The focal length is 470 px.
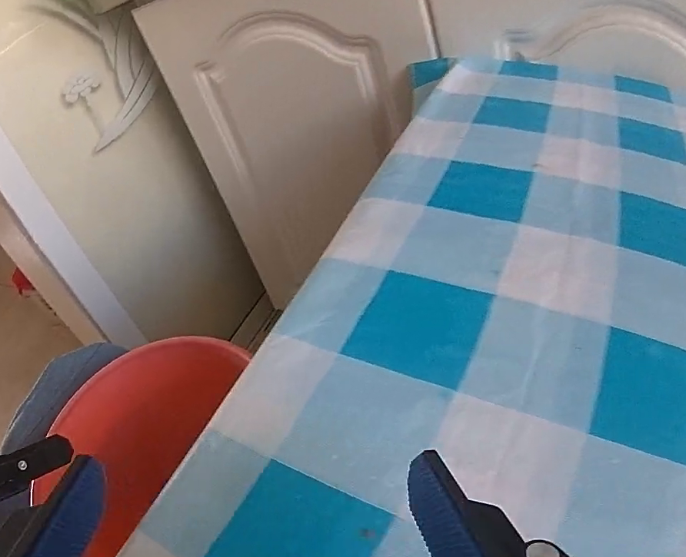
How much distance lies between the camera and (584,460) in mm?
151

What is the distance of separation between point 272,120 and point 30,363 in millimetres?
1202

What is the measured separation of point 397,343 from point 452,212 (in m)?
0.096

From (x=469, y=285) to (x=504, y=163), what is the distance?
115mm

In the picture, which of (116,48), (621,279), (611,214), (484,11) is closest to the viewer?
(621,279)

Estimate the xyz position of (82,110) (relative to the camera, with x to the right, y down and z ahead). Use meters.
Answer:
(-0.375, -0.267, 0.603)

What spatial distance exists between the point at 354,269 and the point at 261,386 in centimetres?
8.0

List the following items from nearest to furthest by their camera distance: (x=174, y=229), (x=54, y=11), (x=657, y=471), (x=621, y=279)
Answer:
(x=657, y=471), (x=621, y=279), (x=54, y=11), (x=174, y=229)

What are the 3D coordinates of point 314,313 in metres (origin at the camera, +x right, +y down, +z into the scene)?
(-0.014, 0.017, 0.230)

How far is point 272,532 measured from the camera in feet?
0.504

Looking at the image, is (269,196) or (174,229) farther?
(174,229)

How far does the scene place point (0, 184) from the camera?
0.479 metres

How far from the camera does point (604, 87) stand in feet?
1.173

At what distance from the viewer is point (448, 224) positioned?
0.259 metres

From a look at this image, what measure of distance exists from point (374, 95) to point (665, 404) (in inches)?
17.99

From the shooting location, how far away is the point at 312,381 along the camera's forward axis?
20.1 cm

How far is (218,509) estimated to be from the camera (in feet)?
0.537

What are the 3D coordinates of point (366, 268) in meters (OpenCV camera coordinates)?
(0.012, -0.005, 0.246)

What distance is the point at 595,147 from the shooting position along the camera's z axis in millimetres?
290

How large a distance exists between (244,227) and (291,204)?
0.421 ft

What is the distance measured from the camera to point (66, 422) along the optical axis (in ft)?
1.063

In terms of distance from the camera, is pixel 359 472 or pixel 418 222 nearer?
pixel 359 472

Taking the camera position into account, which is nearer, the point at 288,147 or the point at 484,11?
the point at 484,11
